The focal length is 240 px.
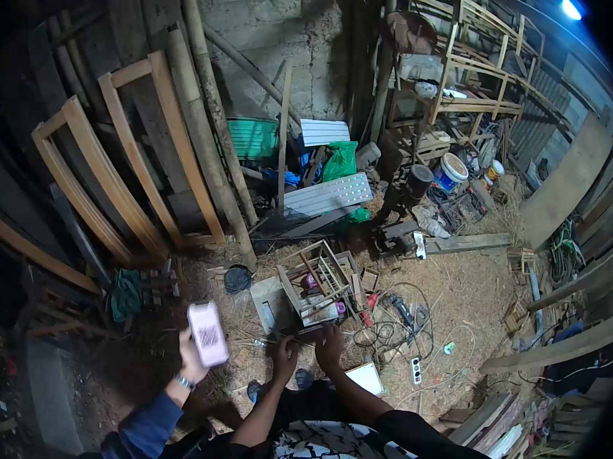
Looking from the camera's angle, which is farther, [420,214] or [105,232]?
[420,214]

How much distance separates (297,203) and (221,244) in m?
0.641

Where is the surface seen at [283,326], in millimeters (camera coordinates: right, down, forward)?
(-138, 623, 1423)

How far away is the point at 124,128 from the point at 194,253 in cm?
140.0

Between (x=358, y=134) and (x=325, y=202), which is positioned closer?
(x=325, y=202)

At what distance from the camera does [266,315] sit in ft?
4.688

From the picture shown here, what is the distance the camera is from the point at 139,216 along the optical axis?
133.5 centimetres

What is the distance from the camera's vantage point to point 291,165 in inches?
68.92

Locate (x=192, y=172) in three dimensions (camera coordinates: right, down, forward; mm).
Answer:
(-684, -352, 1276)

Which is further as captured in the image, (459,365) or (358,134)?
(358,134)

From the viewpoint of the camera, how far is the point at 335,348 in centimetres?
57.9

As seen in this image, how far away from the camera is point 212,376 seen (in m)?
1.210

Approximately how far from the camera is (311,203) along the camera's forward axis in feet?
5.593

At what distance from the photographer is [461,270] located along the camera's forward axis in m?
1.661

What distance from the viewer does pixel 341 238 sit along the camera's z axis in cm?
171.1

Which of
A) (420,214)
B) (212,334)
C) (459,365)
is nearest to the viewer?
(212,334)

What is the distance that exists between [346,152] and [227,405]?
76.61 inches

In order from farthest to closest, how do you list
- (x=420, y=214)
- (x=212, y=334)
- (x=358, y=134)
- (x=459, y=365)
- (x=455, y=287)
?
(x=358, y=134), (x=420, y=214), (x=455, y=287), (x=459, y=365), (x=212, y=334)

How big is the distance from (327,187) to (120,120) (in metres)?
1.451

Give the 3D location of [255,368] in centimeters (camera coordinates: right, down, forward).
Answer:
(-31.3, 88.8, 128.3)

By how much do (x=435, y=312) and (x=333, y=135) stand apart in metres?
1.582

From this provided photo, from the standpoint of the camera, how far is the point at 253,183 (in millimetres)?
1880

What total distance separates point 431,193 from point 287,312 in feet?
5.514
